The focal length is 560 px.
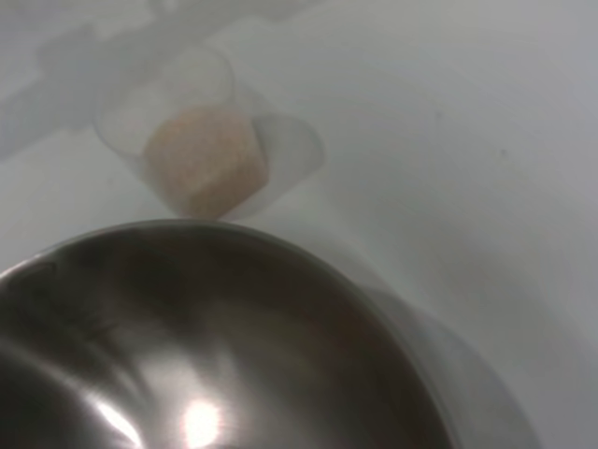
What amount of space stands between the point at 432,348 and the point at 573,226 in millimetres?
91

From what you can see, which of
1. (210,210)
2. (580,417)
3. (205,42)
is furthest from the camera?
(205,42)

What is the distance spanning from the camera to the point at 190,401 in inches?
10.34

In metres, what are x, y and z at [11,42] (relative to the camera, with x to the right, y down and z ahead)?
(-0.231, -0.144, 0.449)

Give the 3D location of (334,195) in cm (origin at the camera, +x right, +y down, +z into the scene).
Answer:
(1.6, -1.7, 31.2)

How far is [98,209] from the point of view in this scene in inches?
13.57

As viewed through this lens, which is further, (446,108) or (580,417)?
(446,108)

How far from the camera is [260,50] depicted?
0.381 metres

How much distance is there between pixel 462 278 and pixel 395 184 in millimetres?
64

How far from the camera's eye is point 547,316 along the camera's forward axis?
25.6 centimetres

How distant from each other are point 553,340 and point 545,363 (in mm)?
11

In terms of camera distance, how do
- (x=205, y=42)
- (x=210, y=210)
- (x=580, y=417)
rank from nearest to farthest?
(x=580, y=417) < (x=210, y=210) < (x=205, y=42)

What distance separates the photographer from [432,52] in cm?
34.5

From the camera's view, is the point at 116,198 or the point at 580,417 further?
the point at 116,198

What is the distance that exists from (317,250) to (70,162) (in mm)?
182

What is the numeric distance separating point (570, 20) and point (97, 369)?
0.324 meters

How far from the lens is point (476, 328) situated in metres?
0.260

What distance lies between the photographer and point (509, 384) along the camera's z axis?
24.5 cm

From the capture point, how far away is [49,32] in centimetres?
44.5

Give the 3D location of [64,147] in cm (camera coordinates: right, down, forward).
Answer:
(-15.9, -5.2, 37.8)

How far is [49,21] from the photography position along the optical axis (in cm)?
45.2

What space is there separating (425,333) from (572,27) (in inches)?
8.16
